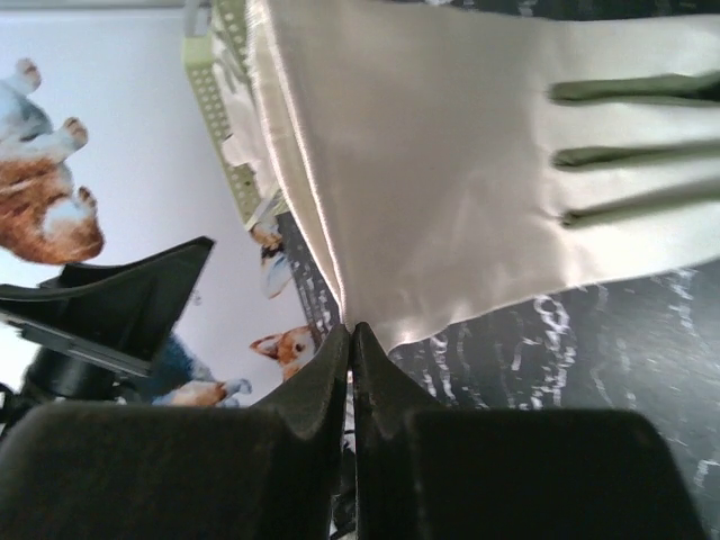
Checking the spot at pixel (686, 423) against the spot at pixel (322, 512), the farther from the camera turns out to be the spot at pixel (686, 423).
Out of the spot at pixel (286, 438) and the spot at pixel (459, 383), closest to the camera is the spot at pixel (286, 438).
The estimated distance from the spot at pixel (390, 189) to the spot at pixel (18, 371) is 73 cm.
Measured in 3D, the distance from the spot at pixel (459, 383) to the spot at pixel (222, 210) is 54 cm.
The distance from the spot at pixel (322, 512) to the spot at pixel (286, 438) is 3 cm.
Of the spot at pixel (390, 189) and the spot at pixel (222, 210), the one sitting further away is the spot at pixel (222, 210).
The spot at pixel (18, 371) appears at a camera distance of 66 cm.
